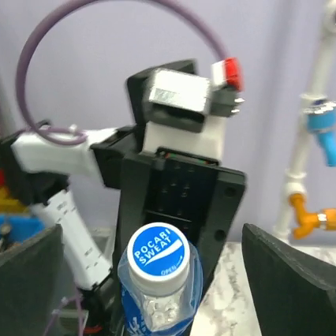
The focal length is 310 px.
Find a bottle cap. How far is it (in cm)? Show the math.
Location: (158, 251)
Endpoints: (158, 222), (158, 296)
Size in the image = 296 − 222 = 74 px
Actual size ≈ 3.5 cm
Distance from the camera = focal length × actual size / size in the image = 310 × 3.5 / 74 = 14.7 cm
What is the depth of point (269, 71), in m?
0.63
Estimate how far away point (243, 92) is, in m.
0.66
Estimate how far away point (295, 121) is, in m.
0.69
